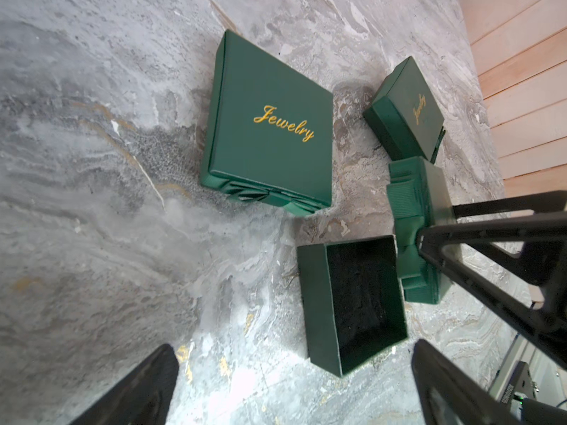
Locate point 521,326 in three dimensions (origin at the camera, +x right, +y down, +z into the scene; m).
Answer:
(0.109, 0.049, 0.103)

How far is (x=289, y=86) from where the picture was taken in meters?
0.16

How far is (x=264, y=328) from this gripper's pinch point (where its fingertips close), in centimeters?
7.0

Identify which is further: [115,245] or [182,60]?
[182,60]

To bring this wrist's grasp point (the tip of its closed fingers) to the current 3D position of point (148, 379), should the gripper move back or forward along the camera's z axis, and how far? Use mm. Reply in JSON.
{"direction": "back", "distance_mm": 17}

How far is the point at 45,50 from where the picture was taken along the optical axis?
12.4 cm

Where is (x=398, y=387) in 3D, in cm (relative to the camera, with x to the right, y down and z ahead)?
(11.0, 15.7, 21.9)

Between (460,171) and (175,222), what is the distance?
0.43 metres

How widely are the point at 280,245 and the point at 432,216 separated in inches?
4.00

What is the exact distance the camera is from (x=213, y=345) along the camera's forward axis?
0.14 meters

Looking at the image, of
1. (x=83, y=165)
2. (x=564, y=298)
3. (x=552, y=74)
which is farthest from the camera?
(x=552, y=74)

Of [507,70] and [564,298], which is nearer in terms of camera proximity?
[564,298]

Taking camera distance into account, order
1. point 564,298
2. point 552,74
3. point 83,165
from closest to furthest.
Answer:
point 564,298 < point 83,165 < point 552,74

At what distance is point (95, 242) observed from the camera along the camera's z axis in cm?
12.1

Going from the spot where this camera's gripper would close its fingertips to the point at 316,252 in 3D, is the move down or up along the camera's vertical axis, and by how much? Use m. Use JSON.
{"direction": "up", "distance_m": 0.027}

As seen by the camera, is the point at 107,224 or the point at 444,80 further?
the point at 444,80

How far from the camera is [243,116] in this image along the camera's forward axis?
0.14m

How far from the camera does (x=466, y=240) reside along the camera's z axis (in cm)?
12.1

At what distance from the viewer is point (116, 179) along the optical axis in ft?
0.43

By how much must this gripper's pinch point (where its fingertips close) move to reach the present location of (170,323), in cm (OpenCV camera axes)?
(-6.6, 0.4, 3.7)

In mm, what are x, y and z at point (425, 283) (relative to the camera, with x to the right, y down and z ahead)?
(83, 39, 134)

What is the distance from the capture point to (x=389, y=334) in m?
0.19

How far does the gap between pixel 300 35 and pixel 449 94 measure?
32.5cm

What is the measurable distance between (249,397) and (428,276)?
0.423 feet

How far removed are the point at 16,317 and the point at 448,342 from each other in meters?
0.37

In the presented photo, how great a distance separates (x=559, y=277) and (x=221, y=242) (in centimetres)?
16.6

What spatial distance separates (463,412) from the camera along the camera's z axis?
63 millimetres
